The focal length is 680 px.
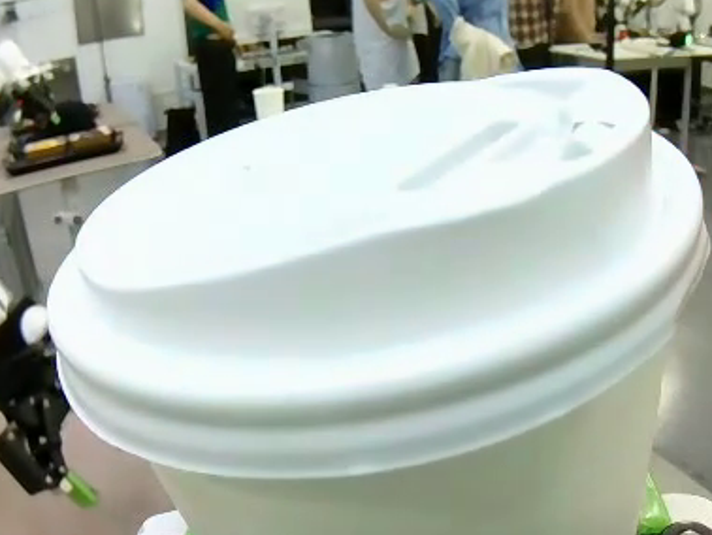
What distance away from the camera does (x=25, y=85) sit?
80.11 inches

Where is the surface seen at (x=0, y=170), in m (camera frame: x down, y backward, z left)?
(-0.323, -2.076, 1.191)

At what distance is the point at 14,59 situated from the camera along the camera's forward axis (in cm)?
205.5

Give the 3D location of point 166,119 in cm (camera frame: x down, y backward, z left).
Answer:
(-121.5, -544.0, 156.8)

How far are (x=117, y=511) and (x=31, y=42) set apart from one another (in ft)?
19.877

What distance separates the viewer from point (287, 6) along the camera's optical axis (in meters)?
4.968

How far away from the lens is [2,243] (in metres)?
2.003

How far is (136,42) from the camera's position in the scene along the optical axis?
19.682ft

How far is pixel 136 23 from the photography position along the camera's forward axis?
233.45 inches

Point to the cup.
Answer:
(409,445)

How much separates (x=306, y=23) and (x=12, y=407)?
16.427ft

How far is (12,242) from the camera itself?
80.38 inches

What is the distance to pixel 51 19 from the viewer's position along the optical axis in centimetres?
558.8
